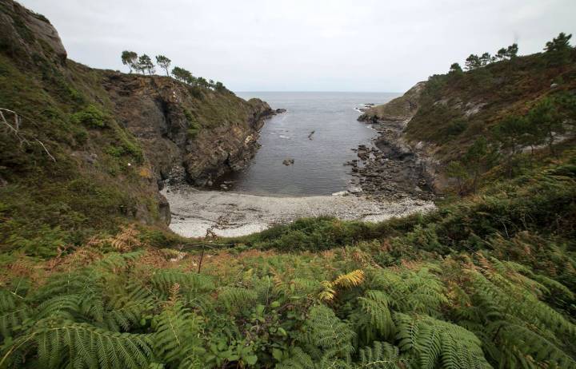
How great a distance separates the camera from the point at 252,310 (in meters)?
3.65

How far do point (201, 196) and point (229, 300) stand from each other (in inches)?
1358

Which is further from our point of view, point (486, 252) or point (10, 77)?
point (10, 77)

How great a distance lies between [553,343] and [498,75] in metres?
77.4

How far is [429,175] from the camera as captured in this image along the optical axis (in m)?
38.7

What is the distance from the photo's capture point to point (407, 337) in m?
2.86

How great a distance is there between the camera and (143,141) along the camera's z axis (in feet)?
131

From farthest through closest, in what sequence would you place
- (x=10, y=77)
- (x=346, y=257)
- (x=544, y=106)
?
1. (x=544, y=106)
2. (x=10, y=77)
3. (x=346, y=257)

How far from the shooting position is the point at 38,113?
15953 mm

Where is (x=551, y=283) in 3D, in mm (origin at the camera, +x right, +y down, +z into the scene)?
(4574, 1728, 4016)

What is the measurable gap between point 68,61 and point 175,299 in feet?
164

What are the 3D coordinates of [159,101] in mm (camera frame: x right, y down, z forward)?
(-25386, -16370, 45750)

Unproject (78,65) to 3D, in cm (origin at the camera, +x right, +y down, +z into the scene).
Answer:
(-3653, -2066, 4025)

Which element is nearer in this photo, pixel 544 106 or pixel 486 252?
pixel 486 252

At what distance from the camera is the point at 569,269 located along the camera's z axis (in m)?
4.72

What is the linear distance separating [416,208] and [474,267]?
95.0 feet

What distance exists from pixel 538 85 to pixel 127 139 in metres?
67.6

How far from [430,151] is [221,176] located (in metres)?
40.8

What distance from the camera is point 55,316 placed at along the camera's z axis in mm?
2469

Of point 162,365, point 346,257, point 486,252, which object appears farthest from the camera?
point 346,257

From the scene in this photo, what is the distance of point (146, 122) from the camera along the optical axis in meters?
41.7

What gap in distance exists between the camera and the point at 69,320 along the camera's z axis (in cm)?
242

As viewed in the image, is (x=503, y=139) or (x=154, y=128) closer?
(x=503, y=139)
